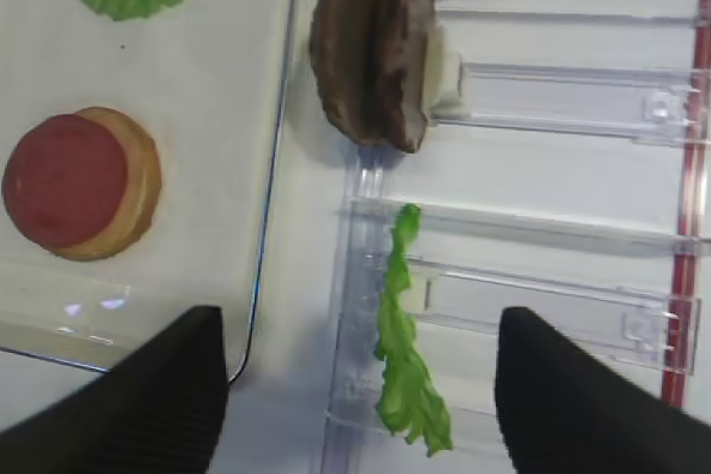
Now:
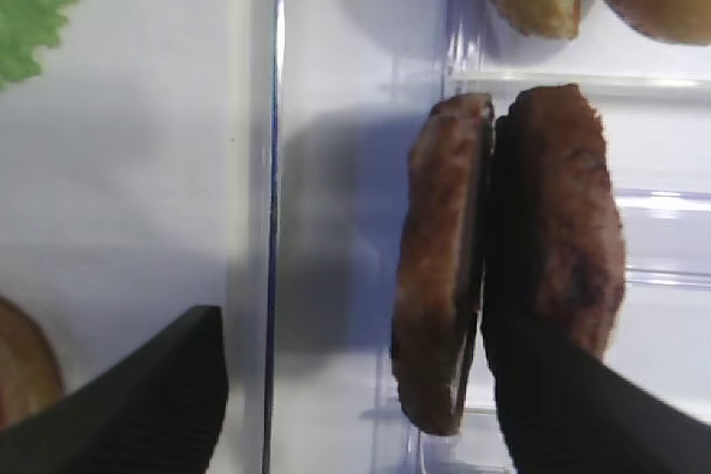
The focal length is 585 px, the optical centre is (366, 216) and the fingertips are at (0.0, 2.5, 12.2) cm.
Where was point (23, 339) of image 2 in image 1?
[145, 141]
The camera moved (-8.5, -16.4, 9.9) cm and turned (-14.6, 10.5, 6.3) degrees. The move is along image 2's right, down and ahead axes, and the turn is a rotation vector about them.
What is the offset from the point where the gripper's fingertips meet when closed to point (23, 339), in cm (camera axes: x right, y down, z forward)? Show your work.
Same point in image 1: (145, 141)
Lens distortion: small
Corrected for the turn = (145, 141) rotated by (14.6, -10.5, -6.3) degrees = (-27, 1)
Parallax in y = 1 - 339 = -338 px
Pixels from centre = 1 - 216 = -215 px
Depth = (focal length * move down - pixels from centre * move ahead) / parallax = (585 * (-16.4) - (-215) * 9.9) / (-338) = (-9594 - (-2128.5)) / (-338) = -7465.5 / (-338) = 22.1 cm
Right of the camera ≈ -12.8 cm
Down from the camera ≈ 4.6 cm
Offset = (right, down, depth) - fingertips = (-12.8, 4.6, 22.1) - (0.0, 2.5, 12.2) = (-12.8, 2.1, 9.9) cm
Between the fingers? no
